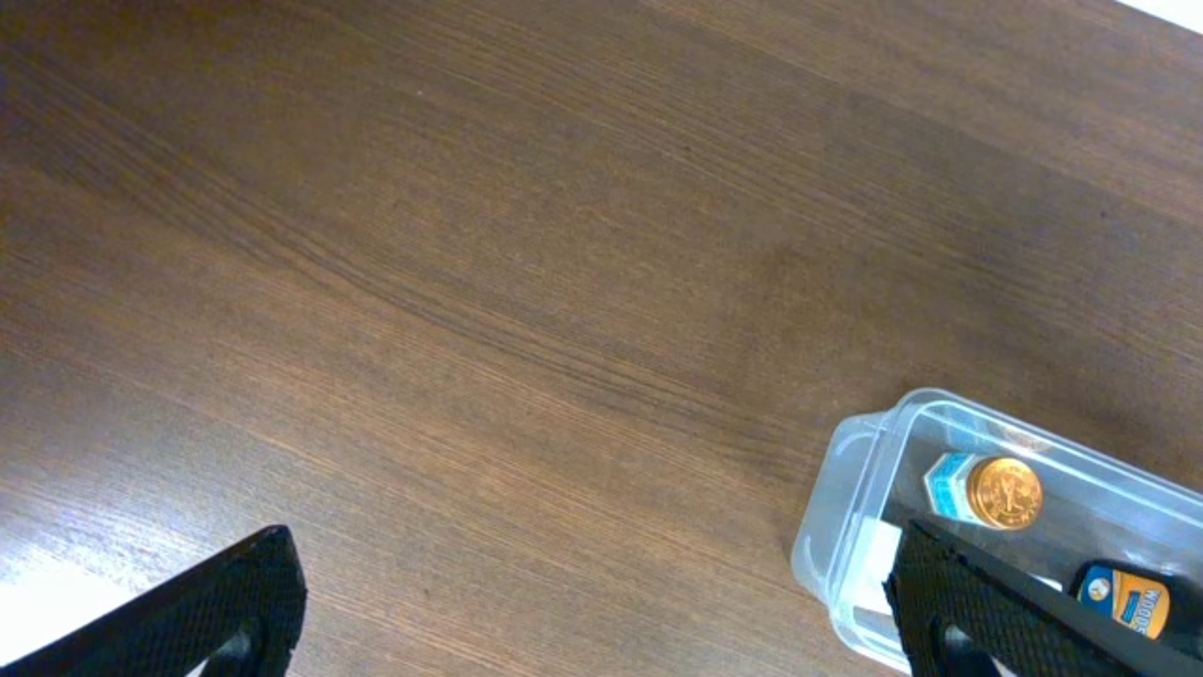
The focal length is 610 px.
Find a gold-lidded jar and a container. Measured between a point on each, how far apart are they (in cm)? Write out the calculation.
Gold-lidded jar: pixel (1004, 489), depth ≈ 33.9 cm
Container: pixel (1121, 516), depth ≈ 39.6 cm
Difference in the image plane ≈ 11.9 cm
Depth difference = 39.6 − 33.9 = 5.7 cm
Straight-line distance = √(difference in the image plane² + depth difference²) = √(11.9² + 5.7²) = 13.2 cm
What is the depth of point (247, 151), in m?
0.407
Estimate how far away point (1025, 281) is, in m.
0.418
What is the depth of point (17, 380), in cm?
37.9
